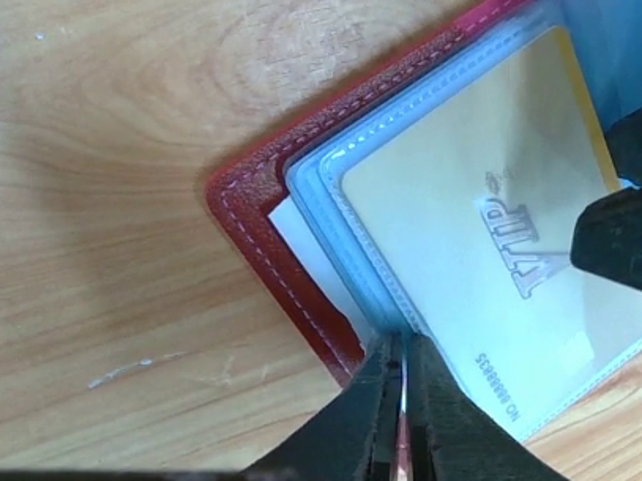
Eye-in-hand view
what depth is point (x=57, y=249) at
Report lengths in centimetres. It's roughly 12.7 cm from the lens.
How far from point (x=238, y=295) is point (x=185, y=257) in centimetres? approx 1.4 cm
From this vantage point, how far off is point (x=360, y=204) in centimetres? I'd say 13.0 cm.
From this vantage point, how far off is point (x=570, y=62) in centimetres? Its depth is about 13.3 cm.
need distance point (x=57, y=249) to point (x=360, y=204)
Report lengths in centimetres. Somewhere around 5.5 cm.
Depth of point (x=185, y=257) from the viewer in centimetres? Approximately 13.5 cm.
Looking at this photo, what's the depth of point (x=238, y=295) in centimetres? It's 14.1 cm away.
